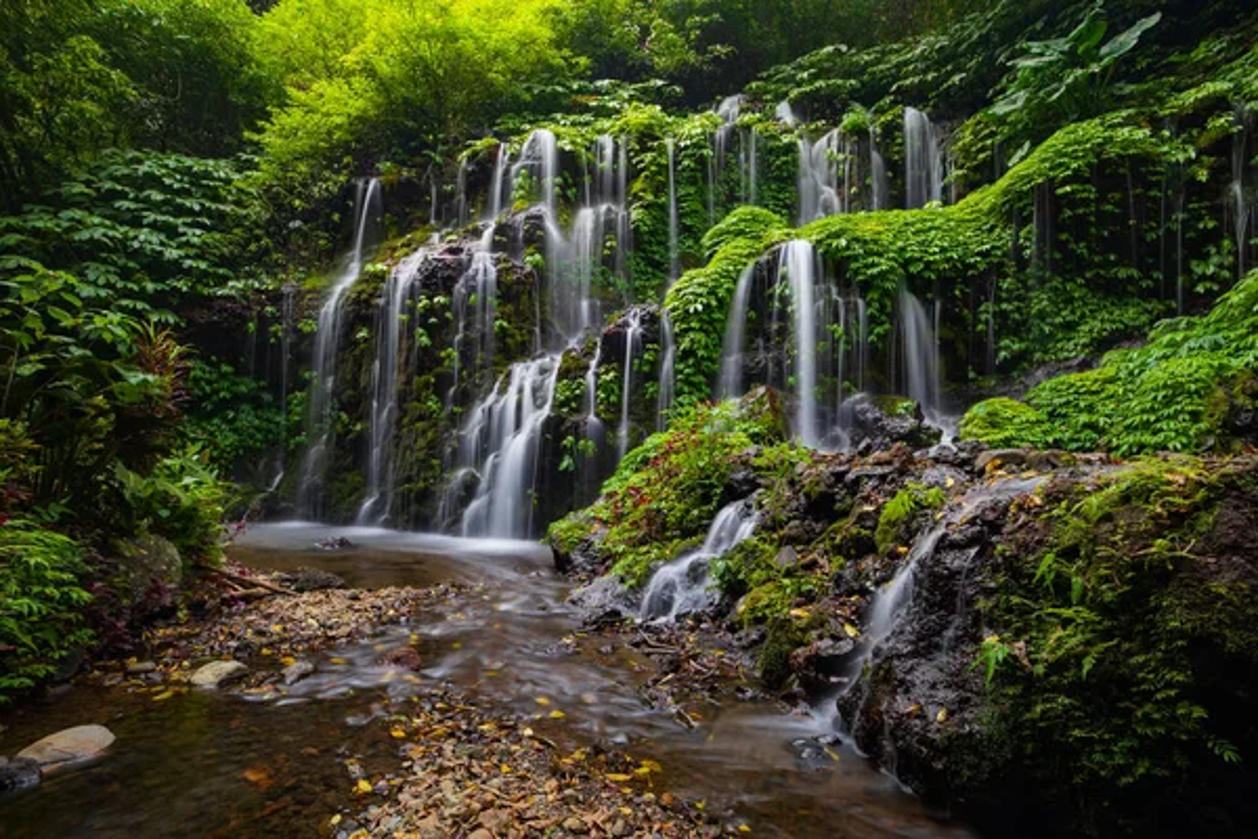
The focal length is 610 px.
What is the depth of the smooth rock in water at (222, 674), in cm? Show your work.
Edges: (191, 685), (241, 662)
Actual size ≈ 35.1 cm
Apparent size = sqrt((241 - 191)^2 + (685 - 662)^2) = 55 px
Depth = focal length * actual size / apparent size = 610 * 35.1 / 55 = 389.3 cm
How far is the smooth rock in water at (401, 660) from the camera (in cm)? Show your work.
Edges: (382, 656), (421, 666)
Actual size ≈ 28.9 cm
Apparent size = sqrt((421 - 382)^2 + (666 - 656)^2) = 40 px
Depth = focal length * actual size / apparent size = 610 * 28.9 / 40 = 440.7 cm
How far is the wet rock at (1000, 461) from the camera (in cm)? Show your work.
Edges: (974, 465), (1025, 451)
Actual size ≈ 37.5 cm
Apparent size = sqrt((1025 - 974)^2 + (465 - 451)^2) = 53 px
Depth = focal length * actual size / apparent size = 610 * 37.5 / 53 = 431.6 cm
